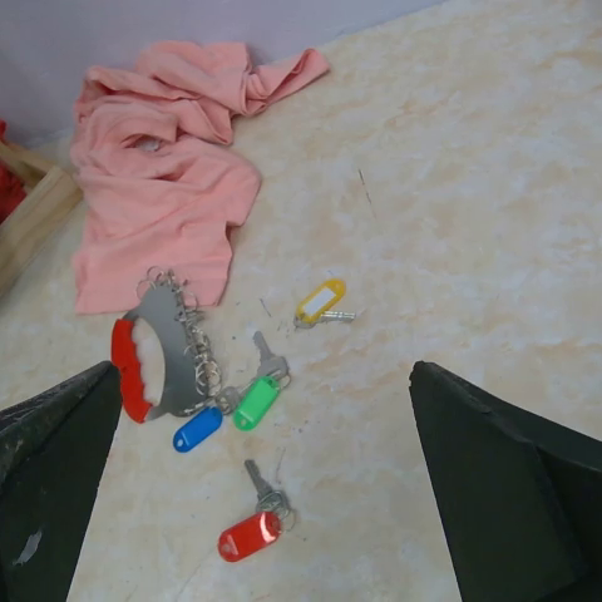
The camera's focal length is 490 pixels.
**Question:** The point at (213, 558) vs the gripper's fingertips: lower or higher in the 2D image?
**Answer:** lower

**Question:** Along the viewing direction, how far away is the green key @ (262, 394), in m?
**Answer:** 0.396

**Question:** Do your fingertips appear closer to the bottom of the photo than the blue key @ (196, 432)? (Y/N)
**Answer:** N

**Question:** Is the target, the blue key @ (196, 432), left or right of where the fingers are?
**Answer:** left

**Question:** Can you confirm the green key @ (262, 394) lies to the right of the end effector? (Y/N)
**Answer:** N

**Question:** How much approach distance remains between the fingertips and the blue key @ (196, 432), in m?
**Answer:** 0.100

